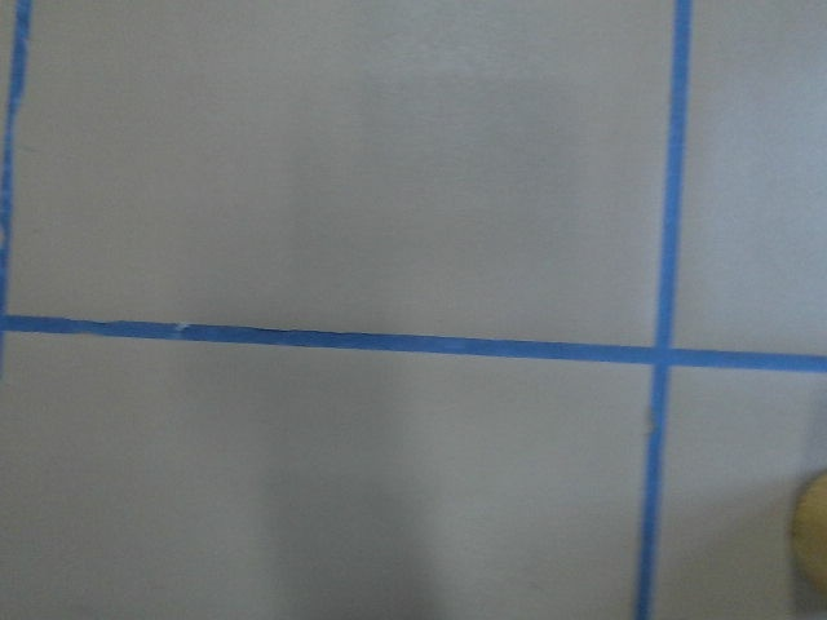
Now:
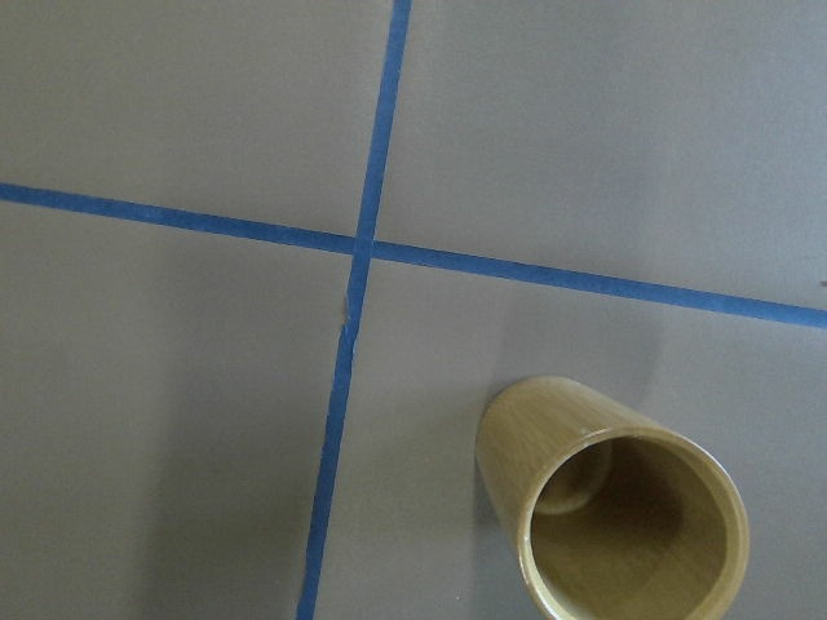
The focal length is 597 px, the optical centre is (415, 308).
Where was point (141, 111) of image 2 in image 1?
[341, 243]
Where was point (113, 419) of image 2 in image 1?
[329, 535]
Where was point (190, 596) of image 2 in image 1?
out of view
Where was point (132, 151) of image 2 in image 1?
[335, 281]
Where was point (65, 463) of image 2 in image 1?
[285, 581]
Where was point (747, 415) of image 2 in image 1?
out of view
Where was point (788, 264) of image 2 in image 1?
out of view
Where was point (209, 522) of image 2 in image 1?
out of view
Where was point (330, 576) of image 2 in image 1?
out of view
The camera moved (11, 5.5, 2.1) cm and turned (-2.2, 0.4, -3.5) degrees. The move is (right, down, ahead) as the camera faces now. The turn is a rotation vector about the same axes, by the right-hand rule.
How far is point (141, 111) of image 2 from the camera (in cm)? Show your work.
Match in image 1: (341, 243)
Lens distortion: small
Corrected for the turn = (341, 243) rotated by (2.2, -0.4, 3.5) degrees = (341, 215)
Shift in x = 341 - 141 = 200 px
Pixels from centre = 341 - 415 = -74 px
Depth = (focal length × move right - pixels from centre × move ahead) / shift = (597 × 11 - (-74) × 2.1) / 200 = (6567 - (-155.4)) / 200 = 6722.4 / 200 = 33.6 cm
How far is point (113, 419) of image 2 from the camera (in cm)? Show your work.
Match in image 1: (329, 535)
Lens distortion: small
Corrected for the turn = (329, 535) rotated by (2.2, -0.4, 3.5) degrees = (313, 504)
Shift in x = 313 - 113 = 200 px
Pixels from centre = 313 - 415 = -102 px
Depth = (focal length × move right - pixels from centre × move ahead) / shift = (597 × 11 - (-102) × 2.1) / 200 = (6567 - (-214.2)) / 200 = 6781.2 / 200 = 33.9 cm
